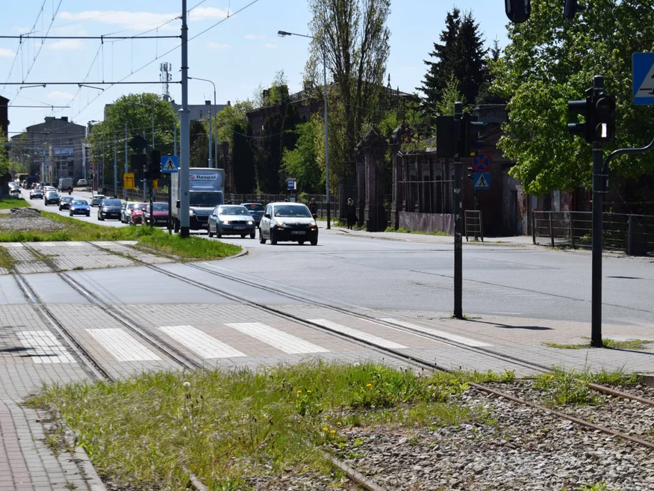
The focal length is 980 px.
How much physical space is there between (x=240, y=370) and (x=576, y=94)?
2664 centimetres

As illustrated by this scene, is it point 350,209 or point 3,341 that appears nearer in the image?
point 3,341

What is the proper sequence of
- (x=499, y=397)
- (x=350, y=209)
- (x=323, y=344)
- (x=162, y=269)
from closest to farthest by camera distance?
(x=499, y=397) → (x=323, y=344) → (x=162, y=269) → (x=350, y=209)

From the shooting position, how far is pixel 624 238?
31813 mm

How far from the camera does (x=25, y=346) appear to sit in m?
11.7

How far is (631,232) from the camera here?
102ft

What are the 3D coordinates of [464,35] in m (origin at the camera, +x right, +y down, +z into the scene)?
(10.84, -16.51, 76.87)

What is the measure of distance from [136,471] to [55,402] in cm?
216

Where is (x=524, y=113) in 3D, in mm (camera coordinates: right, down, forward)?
(7137, -4777, 35336)

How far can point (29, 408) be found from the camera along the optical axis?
25.8ft

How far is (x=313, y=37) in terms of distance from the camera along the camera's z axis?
5797cm

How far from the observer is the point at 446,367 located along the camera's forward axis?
32.7 ft

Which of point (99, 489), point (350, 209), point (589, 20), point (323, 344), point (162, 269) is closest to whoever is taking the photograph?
point (99, 489)

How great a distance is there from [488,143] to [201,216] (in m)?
14.9

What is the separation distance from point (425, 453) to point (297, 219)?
104 feet

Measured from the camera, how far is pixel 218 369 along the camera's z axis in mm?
9265

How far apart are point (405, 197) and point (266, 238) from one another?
57.0 feet

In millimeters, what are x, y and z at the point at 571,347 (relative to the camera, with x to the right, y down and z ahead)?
(2866, 1199, 11478)

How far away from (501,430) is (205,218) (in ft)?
142

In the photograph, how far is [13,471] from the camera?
19.1 ft

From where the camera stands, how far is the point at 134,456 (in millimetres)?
6307

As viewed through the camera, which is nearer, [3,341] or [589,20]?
[3,341]

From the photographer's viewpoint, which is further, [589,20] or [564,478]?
[589,20]
